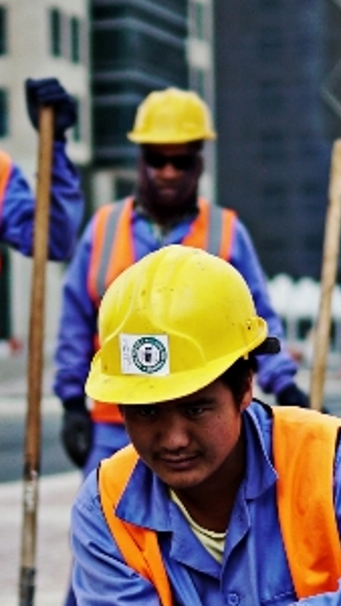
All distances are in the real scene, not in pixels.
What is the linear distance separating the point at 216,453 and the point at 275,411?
36 centimetres

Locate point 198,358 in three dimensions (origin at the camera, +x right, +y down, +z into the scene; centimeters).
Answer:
(5, 9, 546)

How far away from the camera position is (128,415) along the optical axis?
18.2 ft

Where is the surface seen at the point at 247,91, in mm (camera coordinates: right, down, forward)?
(349, -961, 14893)

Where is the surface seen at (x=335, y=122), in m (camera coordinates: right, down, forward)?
(0.69, -0.76, 13.69)

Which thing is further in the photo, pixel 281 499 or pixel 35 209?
pixel 35 209

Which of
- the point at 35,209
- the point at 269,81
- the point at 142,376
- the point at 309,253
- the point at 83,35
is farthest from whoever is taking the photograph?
the point at 83,35

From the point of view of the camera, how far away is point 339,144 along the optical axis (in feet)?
34.0

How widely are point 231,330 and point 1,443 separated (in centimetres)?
2466

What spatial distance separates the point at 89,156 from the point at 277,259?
10386 millimetres

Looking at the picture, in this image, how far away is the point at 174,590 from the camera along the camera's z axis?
19.0 ft

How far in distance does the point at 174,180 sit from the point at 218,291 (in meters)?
4.39

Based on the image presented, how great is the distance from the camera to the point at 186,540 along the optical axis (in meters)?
5.75

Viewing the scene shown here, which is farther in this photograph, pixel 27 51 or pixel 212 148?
pixel 27 51

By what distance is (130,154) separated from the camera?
27.6 metres

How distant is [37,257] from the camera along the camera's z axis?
9691 mm

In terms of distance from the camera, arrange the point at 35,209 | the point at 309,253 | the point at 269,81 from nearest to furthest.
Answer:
the point at 35,209, the point at 269,81, the point at 309,253

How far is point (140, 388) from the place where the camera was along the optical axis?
5.43 meters

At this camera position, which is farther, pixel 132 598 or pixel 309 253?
pixel 309 253

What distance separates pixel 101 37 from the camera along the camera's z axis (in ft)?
60.6

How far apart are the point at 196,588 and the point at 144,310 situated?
1.90 ft

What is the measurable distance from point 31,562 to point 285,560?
423cm

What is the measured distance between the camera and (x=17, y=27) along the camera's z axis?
24.0m
